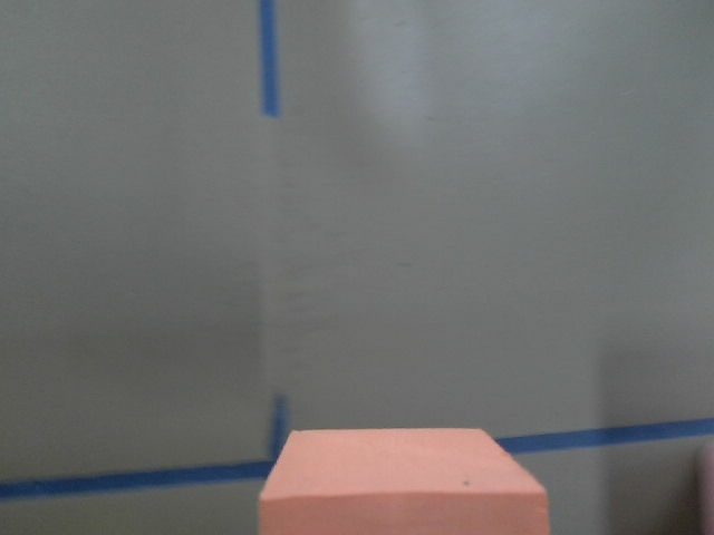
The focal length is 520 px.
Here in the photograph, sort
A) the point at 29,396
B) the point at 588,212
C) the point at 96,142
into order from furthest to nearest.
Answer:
1. the point at 588,212
2. the point at 96,142
3. the point at 29,396

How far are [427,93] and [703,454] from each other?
26.9 centimetres

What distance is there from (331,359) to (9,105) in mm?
233

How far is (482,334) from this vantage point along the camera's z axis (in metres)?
0.300

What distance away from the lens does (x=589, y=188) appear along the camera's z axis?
1.046ft

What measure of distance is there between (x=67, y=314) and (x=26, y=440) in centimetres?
6.8

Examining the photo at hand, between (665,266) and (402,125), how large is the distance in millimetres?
182

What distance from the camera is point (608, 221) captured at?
31.7 centimetres

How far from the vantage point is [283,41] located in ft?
1.027

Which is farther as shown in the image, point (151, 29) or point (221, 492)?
point (151, 29)

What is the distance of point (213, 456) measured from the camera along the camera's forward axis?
278 millimetres

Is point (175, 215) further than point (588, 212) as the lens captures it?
No

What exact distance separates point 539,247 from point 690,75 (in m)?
0.158

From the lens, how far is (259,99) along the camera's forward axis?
30.7 cm

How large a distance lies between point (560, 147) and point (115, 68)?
0.270 metres

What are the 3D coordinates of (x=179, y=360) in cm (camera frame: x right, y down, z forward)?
(-9.7, 4.9, 28.3)

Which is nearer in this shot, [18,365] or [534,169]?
[18,365]

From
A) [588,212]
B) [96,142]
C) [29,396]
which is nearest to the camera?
[29,396]

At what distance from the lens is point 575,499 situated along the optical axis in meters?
0.292

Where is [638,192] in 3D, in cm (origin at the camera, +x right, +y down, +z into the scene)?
(17.4, -4.9, 32.2)

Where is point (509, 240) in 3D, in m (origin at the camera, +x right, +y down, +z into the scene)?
(0.090, -0.018, 0.310)

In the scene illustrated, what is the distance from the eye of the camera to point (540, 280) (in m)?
0.308

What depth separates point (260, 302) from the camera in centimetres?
29.1
